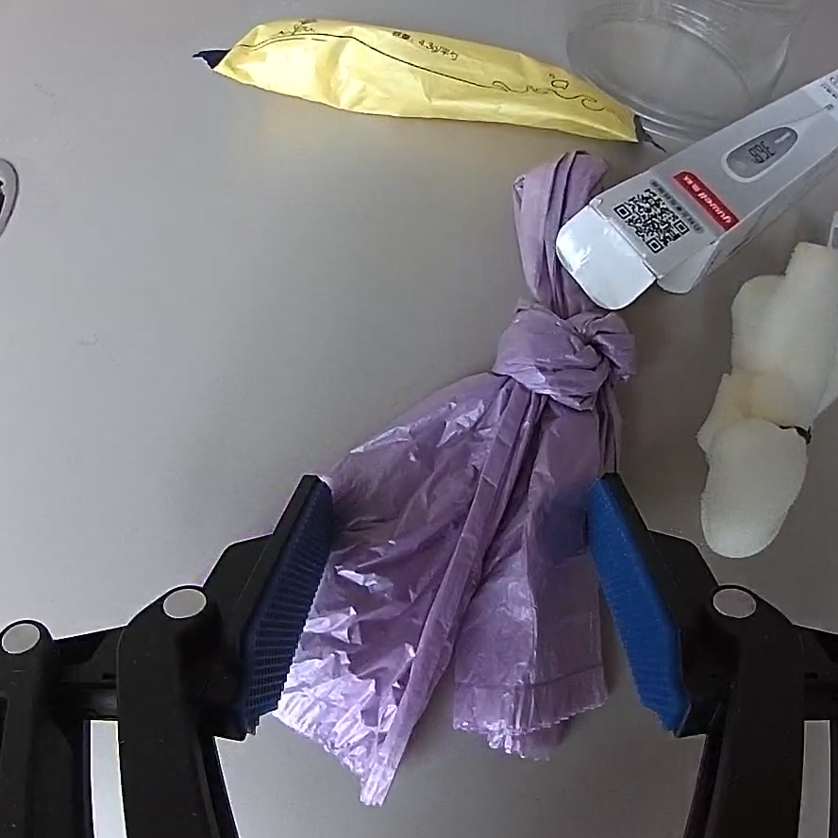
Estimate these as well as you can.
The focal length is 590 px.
### With only leftward moves allowed in the camera's view, which of the knot at (x=557, y=357) or the yellow wrapper at (x=384, y=71) should be moved to close the gap between them?
the knot

### Between the knot at (x=557, y=357) and the yellow wrapper at (x=384, y=71), which has the larger pixel column number, counting from the image's left edge: the yellow wrapper at (x=384, y=71) or the knot at (x=557, y=357)?
the knot

